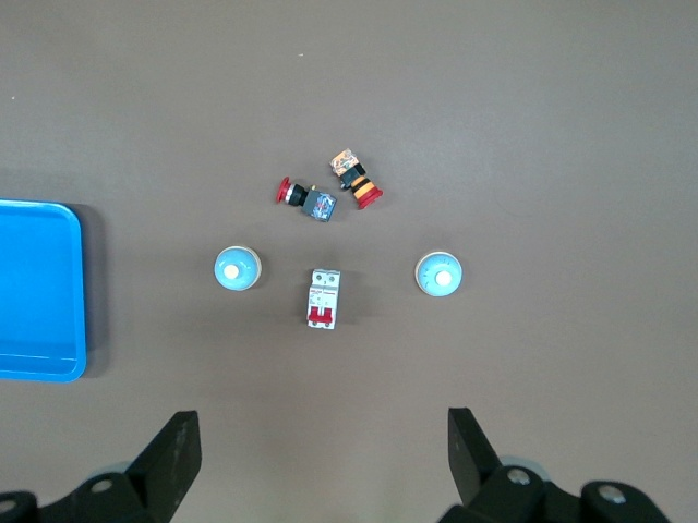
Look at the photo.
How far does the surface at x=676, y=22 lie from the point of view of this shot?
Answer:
Looks like 540 millimetres.
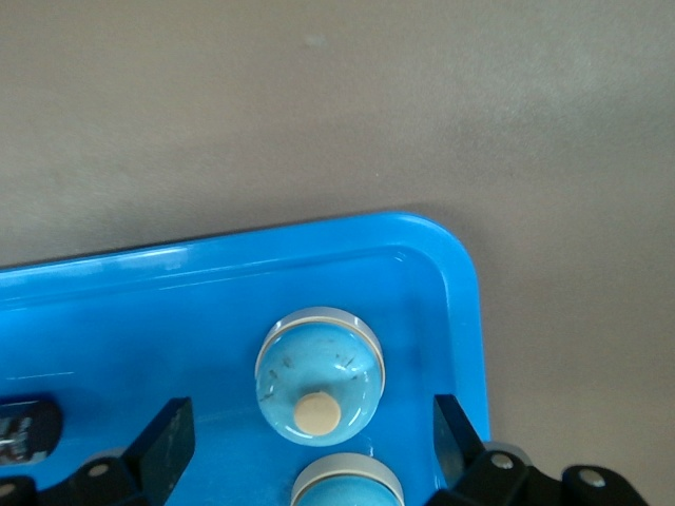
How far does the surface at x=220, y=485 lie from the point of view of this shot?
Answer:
Looks like 232 millimetres.
